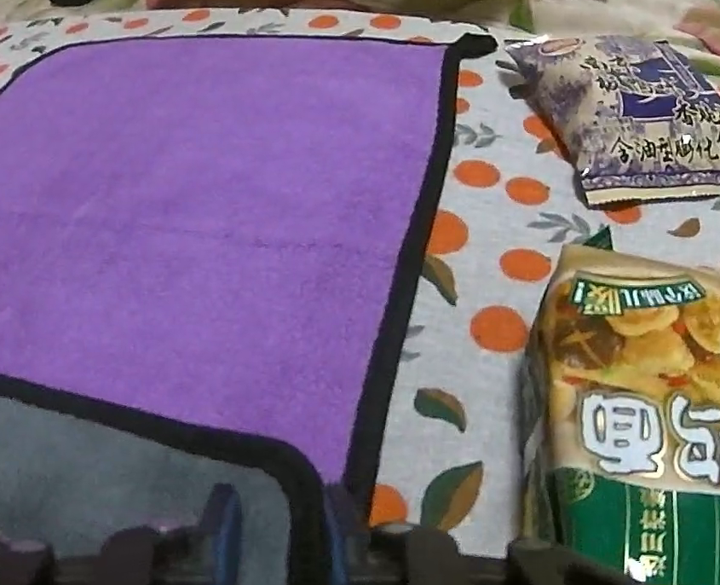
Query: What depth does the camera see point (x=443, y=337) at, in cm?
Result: Roughly 21.1cm
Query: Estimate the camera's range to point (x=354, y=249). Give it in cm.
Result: Roughly 23.9cm
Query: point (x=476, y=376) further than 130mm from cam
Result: Yep
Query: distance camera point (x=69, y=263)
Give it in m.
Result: Roughly 0.237m
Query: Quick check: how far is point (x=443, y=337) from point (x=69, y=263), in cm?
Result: Roughly 15.0cm
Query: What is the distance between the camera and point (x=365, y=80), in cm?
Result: Roughly 33.3cm
